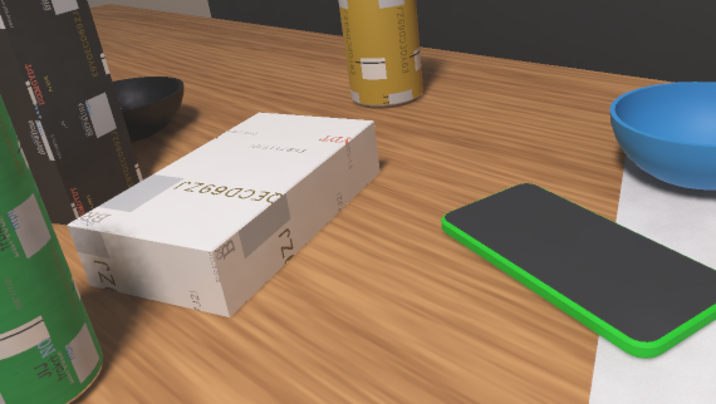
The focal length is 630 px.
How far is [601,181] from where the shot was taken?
38.6 centimetres

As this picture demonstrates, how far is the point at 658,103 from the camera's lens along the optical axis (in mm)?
411

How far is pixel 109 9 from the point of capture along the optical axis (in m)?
1.231

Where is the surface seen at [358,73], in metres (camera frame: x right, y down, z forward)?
(0.001, -0.111, 0.546)

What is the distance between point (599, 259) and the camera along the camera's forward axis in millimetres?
298

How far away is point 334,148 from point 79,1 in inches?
7.17

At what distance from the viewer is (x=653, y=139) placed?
0.336m

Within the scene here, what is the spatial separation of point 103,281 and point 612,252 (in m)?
0.261

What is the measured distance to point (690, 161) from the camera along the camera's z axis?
32.8 cm

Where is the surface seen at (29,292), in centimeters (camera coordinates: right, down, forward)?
(-12.0, 3.3, 24.5)

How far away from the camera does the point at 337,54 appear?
0.745 meters

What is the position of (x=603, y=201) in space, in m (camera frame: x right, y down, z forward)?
(0.145, 0.000, 0.364)

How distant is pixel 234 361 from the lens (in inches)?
11.08

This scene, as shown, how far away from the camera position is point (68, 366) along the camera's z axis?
0.865ft

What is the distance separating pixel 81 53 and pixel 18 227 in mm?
205
